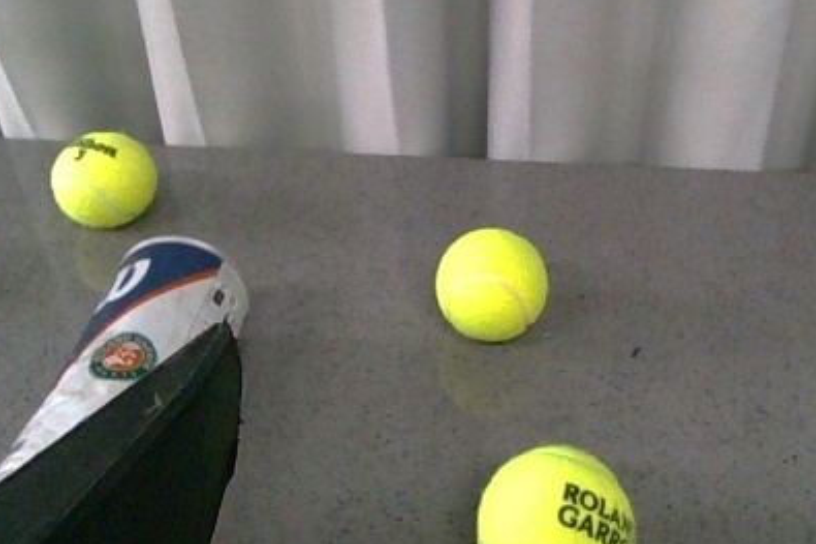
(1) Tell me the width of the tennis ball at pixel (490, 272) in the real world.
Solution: 66 millimeters.
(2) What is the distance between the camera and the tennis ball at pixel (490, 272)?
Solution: 481 millimeters.
